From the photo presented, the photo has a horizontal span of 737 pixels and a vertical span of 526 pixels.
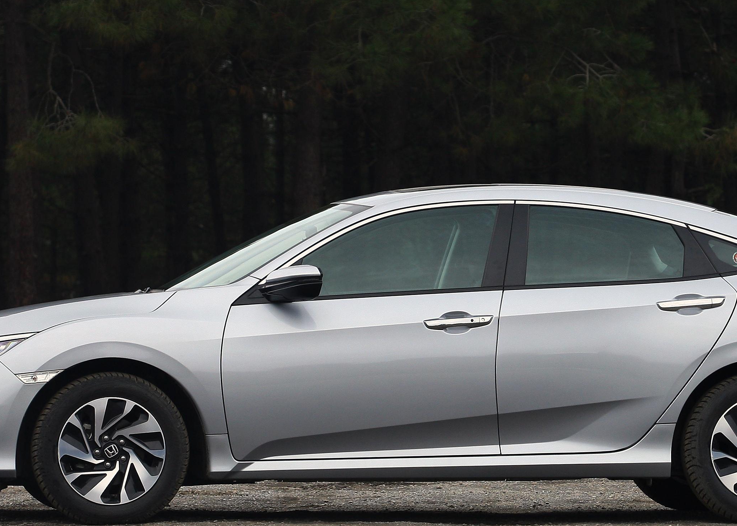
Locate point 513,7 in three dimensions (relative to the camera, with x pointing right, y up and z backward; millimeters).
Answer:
(2177, 3833, -50847)

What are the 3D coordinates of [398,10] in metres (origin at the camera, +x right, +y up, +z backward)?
(0.43, 3.63, -48.83)

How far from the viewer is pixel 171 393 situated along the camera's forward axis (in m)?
16.8

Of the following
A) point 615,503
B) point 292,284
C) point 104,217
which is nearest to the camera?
point 292,284

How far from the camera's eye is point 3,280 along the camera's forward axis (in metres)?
78.6

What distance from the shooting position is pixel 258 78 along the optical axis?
54681mm

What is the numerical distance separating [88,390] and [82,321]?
0.40m

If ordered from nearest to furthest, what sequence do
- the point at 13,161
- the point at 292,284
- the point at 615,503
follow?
the point at 292,284 < the point at 615,503 < the point at 13,161

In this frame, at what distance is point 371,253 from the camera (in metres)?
17.2

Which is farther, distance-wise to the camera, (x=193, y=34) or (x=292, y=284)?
(x=193, y=34)

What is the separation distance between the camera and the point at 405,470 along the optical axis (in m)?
16.6

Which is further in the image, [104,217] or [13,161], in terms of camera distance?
[104,217]

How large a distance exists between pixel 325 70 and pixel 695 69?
2057 cm

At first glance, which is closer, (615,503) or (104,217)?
(615,503)

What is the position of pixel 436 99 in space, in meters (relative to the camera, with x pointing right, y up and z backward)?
(1.18, 2.84, -58.95)

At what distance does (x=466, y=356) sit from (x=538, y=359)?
0.37 meters

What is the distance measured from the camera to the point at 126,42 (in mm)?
46627

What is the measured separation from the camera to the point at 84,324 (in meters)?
16.7

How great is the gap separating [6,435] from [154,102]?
62984mm

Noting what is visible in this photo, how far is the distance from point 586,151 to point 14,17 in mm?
20650

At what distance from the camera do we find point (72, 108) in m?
52.5

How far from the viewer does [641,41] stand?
5379cm

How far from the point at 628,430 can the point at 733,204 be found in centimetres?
5937
